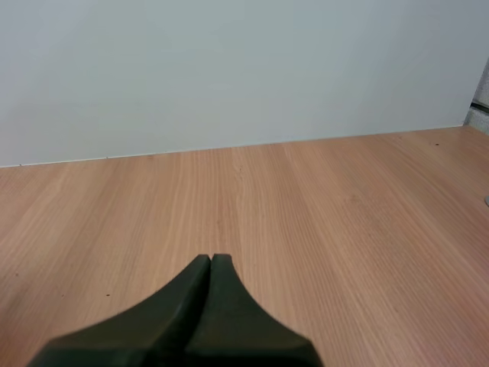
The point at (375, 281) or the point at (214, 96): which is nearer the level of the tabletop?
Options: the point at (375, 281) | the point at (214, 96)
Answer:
the point at (375, 281)
